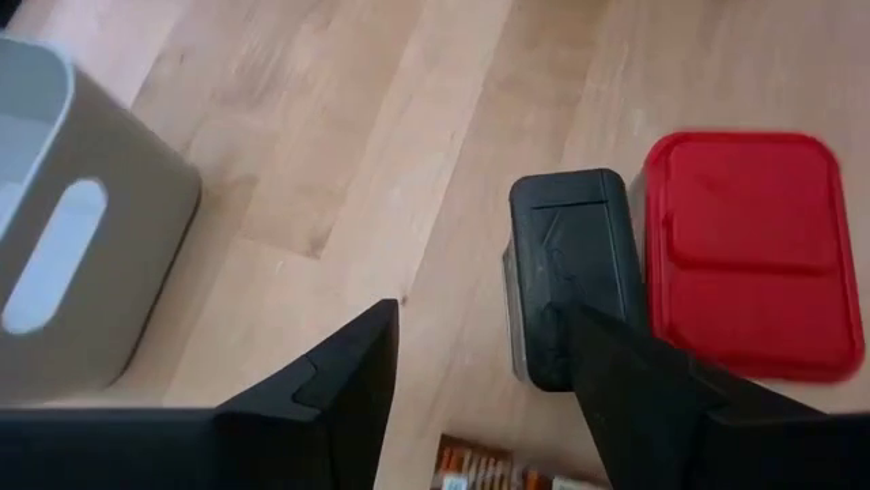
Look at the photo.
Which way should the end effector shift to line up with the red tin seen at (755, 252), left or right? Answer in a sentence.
For alignment with the red tin seen at (755, 252), the direction of travel is right.
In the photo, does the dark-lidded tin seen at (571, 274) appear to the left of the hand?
No
